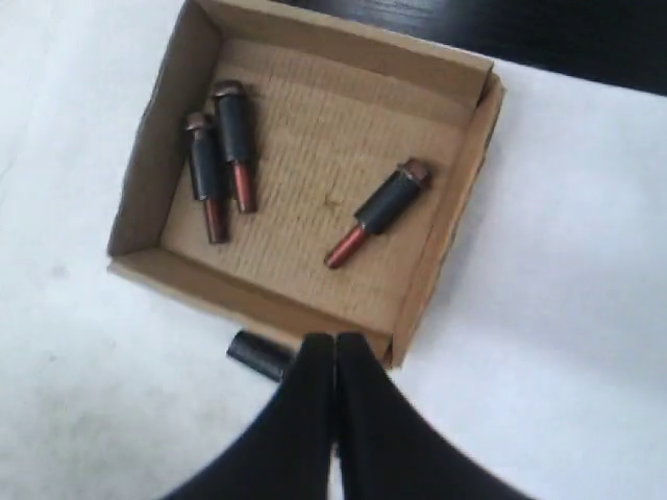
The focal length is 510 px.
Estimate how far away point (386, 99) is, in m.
0.28
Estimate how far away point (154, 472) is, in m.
0.31
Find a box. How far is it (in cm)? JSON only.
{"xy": [352, 98], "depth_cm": 28.3}
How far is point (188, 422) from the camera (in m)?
0.31
